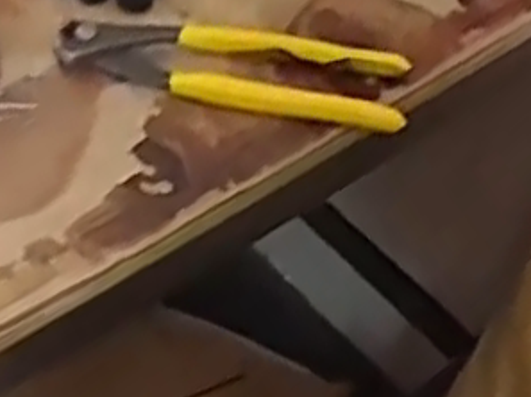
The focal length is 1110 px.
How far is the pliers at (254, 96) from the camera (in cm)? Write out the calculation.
Edge pixels: (57, 60), (401, 112)
Physical size parallel to the image plane ~ 16.5 cm
Apparent size = sqrt((401 - 57)**2 + (112 - 60)**2) = 348 px
Depth = focal length * physical size / apparent size = 1110 * 16.5 / 348 = 52.6 cm
